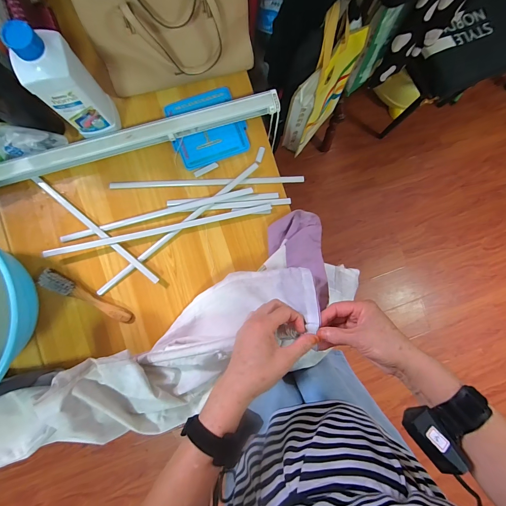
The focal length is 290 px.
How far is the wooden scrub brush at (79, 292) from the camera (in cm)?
59.7
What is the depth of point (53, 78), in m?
0.47
